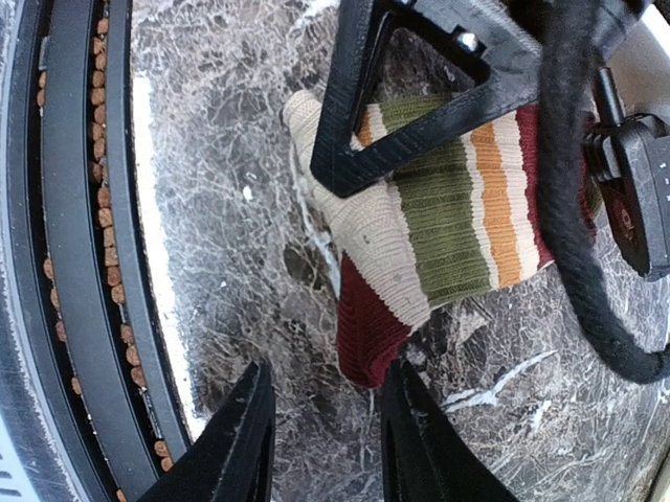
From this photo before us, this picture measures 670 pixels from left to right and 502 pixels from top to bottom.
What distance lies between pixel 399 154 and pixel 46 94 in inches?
5.63

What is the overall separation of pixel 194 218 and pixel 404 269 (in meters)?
0.075

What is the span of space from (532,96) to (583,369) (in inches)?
6.83

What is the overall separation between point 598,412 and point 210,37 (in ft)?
0.981

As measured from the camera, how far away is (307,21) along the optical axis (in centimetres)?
13.0

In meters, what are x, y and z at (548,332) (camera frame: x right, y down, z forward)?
(0.115, 0.041, 0.157)

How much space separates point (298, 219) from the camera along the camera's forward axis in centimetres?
13.1

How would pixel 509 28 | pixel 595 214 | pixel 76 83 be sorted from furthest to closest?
pixel 595 214 → pixel 76 83 → pixel 509 28

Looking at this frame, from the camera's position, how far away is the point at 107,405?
0.116 meters

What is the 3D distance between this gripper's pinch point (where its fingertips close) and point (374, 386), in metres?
0.033

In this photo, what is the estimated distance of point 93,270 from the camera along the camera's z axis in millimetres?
115

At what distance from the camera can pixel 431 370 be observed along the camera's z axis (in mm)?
143

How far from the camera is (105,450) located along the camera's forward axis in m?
0.115

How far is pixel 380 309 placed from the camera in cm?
10.3

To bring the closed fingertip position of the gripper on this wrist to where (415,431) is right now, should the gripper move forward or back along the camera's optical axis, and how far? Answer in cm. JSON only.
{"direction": "back", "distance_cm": 2.8}

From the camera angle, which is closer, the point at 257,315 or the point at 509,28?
the point at 509,28

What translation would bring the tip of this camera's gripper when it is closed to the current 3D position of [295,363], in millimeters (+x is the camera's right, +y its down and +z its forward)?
(-12, 12, 51)

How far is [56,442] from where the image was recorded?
0.108 meters

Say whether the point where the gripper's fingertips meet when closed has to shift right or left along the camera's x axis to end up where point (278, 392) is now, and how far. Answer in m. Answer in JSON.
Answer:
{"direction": "left", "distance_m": 0.019}

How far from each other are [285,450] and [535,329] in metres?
0.130

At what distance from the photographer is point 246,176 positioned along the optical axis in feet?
0.416

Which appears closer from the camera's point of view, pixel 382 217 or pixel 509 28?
pixel 509 28

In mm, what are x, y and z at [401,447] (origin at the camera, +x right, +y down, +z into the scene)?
(15, 38, 63)

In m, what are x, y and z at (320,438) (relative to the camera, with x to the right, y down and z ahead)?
(-0.002, 0.077, 0.134)

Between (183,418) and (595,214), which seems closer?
(183,418)

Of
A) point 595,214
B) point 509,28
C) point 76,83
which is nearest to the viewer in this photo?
point 509,28

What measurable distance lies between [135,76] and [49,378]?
0.126 m
